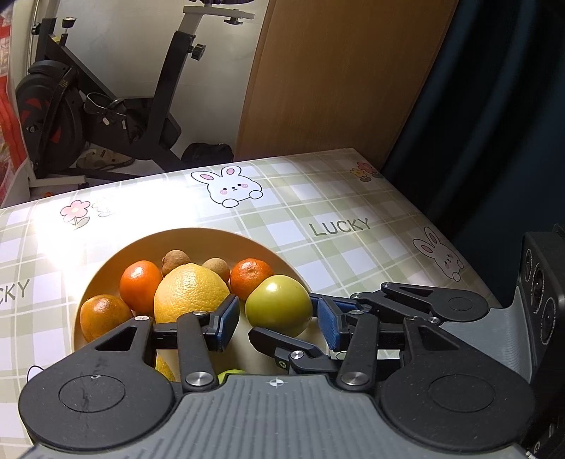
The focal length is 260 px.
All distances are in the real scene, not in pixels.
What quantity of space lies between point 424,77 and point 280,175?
33.9cm

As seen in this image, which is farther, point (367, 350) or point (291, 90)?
point (291, 90)

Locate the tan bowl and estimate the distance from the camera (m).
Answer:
(135, 252), 0.197 m

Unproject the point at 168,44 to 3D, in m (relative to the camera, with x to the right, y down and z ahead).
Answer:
(-0.438, -0.784, 0.784)

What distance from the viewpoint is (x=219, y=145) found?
3.507ft

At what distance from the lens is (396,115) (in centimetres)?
43.1

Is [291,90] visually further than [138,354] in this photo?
Yes

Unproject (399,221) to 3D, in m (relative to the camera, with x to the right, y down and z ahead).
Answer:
(0.177, -0.024, 0.355)

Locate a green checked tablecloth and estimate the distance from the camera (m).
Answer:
(317, 204), 0.333 m

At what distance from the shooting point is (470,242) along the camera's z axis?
1.180ft

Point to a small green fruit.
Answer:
(224,375)

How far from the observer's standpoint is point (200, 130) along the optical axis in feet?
3.59

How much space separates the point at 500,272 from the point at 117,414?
1.588 feet

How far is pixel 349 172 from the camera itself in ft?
1.36

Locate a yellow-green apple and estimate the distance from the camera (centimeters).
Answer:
[279,306], 16.9 centimeters

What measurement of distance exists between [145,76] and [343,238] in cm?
109.6

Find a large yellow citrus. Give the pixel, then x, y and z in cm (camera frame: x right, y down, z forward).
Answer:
(190, 294), at (-5.3, 3.4, 15.2)

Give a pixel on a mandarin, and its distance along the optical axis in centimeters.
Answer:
(251, 275), 20.1 centimeters

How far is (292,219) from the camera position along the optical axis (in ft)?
0.99

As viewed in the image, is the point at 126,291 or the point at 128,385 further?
the point at 126,291

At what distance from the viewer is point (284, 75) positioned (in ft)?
1.26

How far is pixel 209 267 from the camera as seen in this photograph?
0.662ft

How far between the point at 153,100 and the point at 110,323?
0.77 metres
